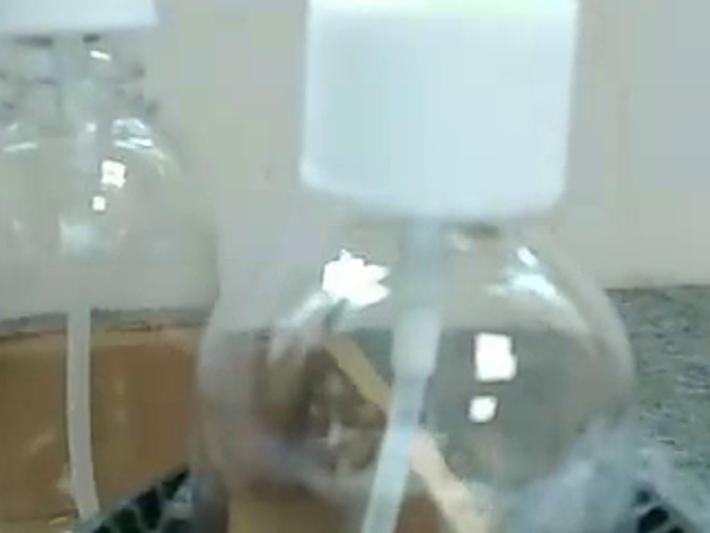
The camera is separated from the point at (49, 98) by 0.129 metres.
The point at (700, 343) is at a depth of 0.301 metres.
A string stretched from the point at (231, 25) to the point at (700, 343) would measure 0.165 metres.
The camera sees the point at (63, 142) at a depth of 0.131 metres.
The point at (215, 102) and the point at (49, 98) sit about 0.152 metres from each other.
